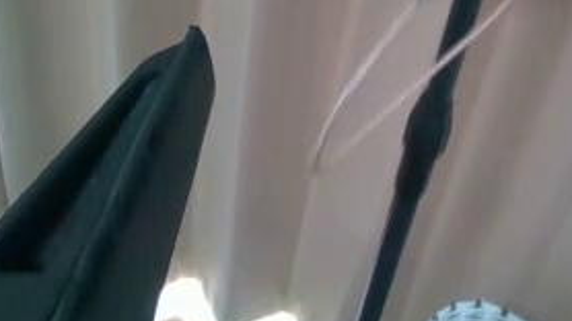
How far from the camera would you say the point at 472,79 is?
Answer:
0.821 m
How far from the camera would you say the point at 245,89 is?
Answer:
0.934 m
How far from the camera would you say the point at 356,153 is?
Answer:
0.963 m
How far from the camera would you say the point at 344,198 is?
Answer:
1.031 m
